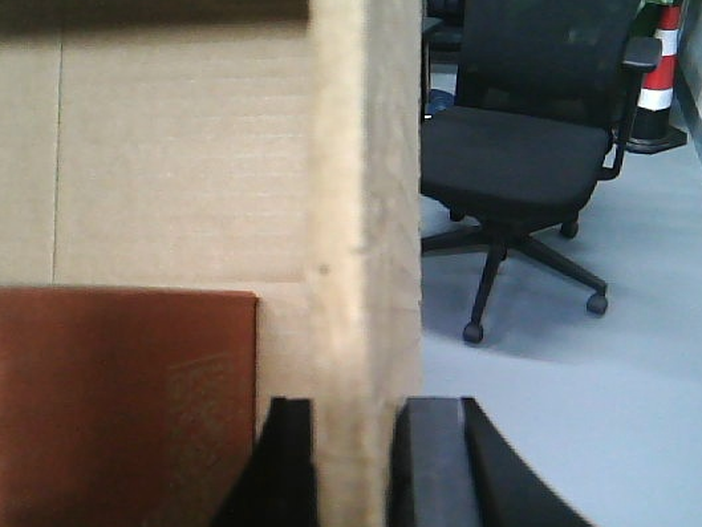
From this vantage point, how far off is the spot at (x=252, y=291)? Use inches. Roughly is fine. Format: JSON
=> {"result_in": 11}
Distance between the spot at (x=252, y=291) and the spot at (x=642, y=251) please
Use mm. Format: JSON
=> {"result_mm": 1798}
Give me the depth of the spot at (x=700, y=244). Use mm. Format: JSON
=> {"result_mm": 1853}
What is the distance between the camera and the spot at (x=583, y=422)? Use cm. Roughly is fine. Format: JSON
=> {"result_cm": 137}
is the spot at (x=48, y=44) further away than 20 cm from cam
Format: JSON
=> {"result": true}
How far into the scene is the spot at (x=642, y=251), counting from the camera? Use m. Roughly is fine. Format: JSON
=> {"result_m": 1.85}
